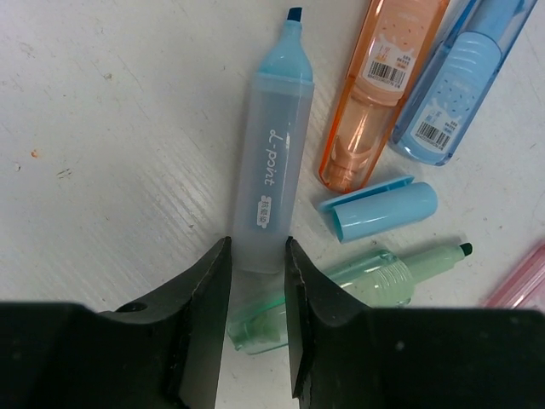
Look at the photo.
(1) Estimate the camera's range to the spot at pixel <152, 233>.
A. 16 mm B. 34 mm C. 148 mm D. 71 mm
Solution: C
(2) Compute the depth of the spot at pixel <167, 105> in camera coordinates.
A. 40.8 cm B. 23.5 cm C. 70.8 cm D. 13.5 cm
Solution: D
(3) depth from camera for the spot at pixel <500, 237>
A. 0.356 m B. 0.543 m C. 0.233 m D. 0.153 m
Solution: D
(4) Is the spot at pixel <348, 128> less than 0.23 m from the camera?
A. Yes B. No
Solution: A
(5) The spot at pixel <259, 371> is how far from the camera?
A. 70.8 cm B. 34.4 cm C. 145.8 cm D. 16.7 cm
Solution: D
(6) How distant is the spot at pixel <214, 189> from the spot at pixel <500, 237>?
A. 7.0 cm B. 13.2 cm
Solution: B
